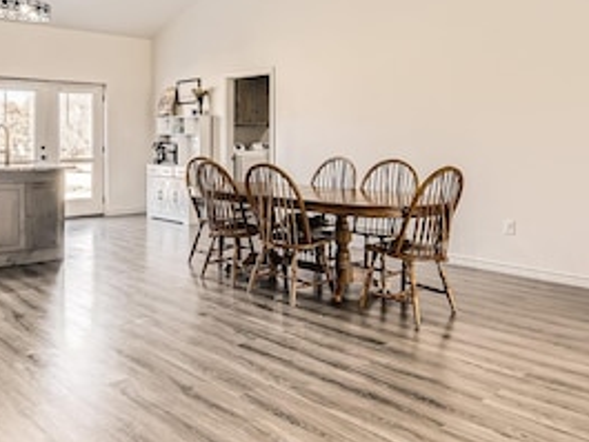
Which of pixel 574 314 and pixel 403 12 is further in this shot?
pixel 403 12

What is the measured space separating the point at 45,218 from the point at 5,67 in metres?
3.34

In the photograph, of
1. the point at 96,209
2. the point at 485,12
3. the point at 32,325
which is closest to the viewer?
the point at 32,325

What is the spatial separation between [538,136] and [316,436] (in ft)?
12.2

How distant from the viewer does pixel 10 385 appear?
2.81 meters

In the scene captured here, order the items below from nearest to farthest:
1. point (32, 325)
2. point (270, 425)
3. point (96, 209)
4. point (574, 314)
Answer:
1. point (270, 425)
2. point (32, 325)
3. point (574, 314)
4. point (96, 209)

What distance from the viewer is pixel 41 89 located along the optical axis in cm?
782

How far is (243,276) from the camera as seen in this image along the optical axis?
5231 millimetres

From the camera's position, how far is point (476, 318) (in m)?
4.32

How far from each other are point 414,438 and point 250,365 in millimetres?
959

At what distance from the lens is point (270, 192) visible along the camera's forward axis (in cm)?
443

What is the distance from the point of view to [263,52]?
7253 mm

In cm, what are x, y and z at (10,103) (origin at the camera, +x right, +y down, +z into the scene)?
(-400, -164, 756)

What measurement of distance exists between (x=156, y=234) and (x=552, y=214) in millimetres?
4250

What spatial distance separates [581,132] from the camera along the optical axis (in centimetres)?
508

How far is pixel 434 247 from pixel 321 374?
1.55 meters

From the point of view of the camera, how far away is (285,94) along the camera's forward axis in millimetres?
7079

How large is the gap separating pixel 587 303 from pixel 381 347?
77.9 inches

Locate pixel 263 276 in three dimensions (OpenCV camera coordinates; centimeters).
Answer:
(-31, 44, 524)

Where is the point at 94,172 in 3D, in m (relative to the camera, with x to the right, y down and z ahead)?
(-3.09, -0.75, 8.61)

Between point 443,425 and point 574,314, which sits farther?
point 574,314

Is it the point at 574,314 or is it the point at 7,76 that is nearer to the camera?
the point at 574,314

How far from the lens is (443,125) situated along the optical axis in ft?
19.0
